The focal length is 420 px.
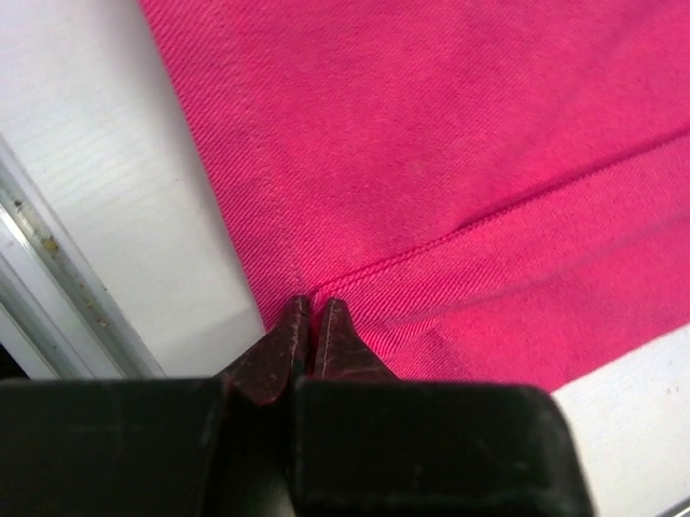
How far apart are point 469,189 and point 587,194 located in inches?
2.08

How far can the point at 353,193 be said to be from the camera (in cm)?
14.4

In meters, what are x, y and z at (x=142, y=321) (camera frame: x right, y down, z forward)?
(-0.069, 0.021, 0.150)

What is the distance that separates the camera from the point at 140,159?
137 mm

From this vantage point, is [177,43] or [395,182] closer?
[177,43]

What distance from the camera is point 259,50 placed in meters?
0.12

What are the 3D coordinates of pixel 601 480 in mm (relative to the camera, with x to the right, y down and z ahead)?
(137, 114, 218)

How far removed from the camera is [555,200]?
0.16 m

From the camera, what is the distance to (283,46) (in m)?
0.13

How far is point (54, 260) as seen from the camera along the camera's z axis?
0.14 m

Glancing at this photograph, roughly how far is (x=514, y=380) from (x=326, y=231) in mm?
108

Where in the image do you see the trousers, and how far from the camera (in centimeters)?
(453, 141), 14.5 centimeters

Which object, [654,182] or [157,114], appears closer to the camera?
[157,114]

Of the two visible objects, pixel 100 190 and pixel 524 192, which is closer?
pixel 100 190

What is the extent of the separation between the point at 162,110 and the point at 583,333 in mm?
189

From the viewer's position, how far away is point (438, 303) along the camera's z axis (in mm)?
159

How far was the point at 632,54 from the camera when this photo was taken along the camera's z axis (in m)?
0.15

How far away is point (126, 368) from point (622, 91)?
21.4 cm
